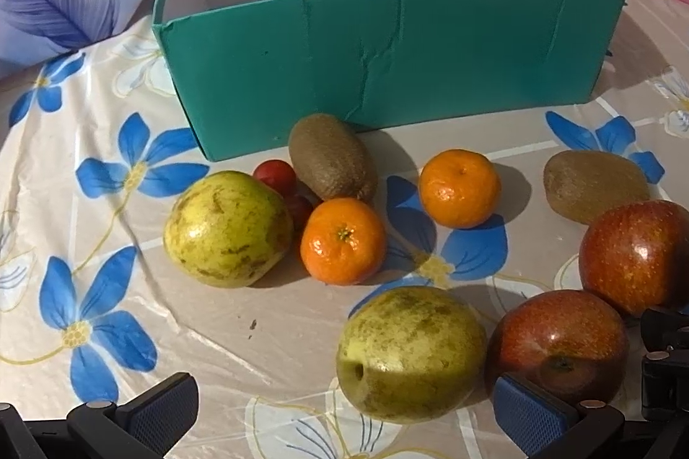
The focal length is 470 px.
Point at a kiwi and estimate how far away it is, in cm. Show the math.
Pixel: (330, 158)
Endpoints: (308, 186), (359, 138)
Span in the image = sqrt((359 - 308)^2 + (186 - 138)^2) = 70 px
Actual span ≈ 3.9 cm
Distance from the camera = focal length * actual span / span in the image = 470 * 3.9 / 70 = 26.2 cm
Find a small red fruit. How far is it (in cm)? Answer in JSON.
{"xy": [282, 169], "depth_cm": 25.8}
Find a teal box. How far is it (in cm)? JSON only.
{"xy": [372, 4], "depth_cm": 20.2}
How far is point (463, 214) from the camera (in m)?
0.236
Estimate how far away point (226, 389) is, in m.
0.221
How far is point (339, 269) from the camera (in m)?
0.218
